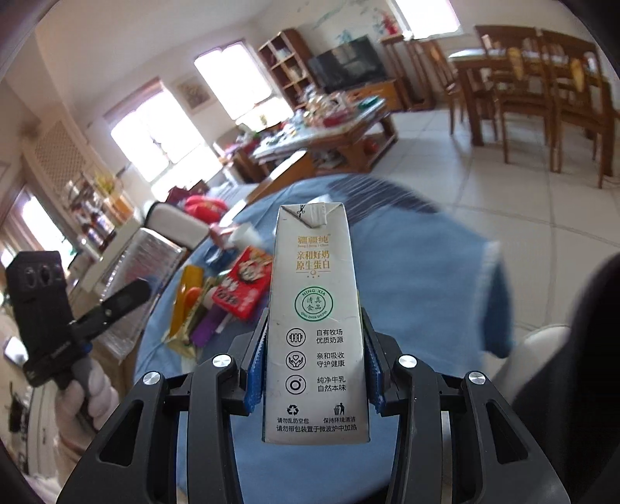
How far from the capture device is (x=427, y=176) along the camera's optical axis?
1502mm

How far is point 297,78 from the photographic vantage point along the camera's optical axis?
3289 millimetres

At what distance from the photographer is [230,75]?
9.803ft

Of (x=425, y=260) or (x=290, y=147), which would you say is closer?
(x=425, y=260)

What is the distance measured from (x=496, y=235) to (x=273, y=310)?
1.264m

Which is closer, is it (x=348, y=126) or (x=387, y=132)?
(x=348, y=126)

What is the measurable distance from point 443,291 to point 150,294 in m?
0.240

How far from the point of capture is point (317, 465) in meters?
0.138

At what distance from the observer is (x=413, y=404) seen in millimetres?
60

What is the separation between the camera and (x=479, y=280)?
183mm

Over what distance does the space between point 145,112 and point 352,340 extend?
3.930 metres

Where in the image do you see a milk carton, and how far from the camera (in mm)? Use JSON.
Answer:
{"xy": [316, 318], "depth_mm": 104}

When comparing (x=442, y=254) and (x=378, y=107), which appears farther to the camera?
(x=378, y=107)

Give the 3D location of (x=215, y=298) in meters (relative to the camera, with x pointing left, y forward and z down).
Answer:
(0.116, 0.271, 0.047)

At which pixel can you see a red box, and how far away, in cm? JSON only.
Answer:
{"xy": [242, 289], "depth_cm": 28.2}

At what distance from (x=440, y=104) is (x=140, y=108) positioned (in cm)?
414.8

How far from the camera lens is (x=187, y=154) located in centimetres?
298.7

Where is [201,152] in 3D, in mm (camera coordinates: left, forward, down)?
(1668, 3114, -1625)

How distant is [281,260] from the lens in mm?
123

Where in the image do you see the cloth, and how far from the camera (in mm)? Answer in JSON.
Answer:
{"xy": [419, 271], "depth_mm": 223}
